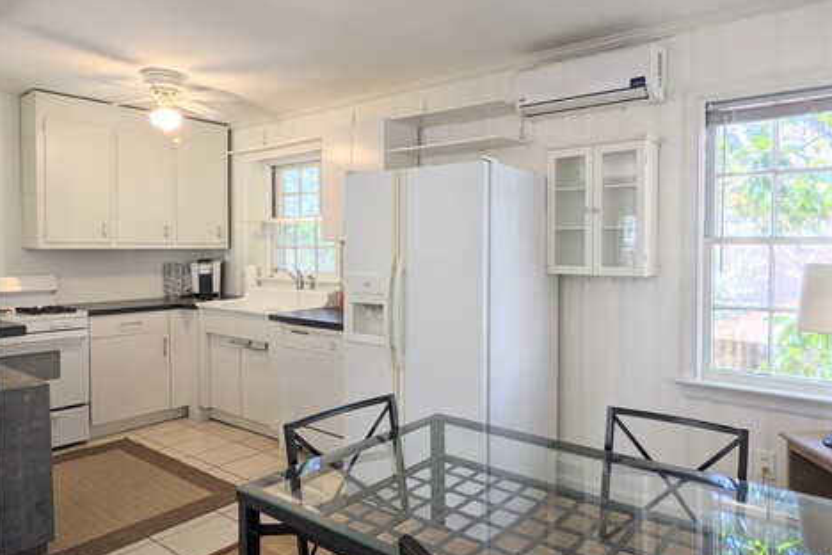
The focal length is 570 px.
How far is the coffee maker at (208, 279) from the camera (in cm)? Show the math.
Opposite edges: (207, 259), (207, 300)
Actual size ≈ 35.0 cm
Size in pixels = 300 - 259 = 41 px
Depth = focal length * actual size / size in pixels = 570 * 35.0 / 41 = 486.6 cm
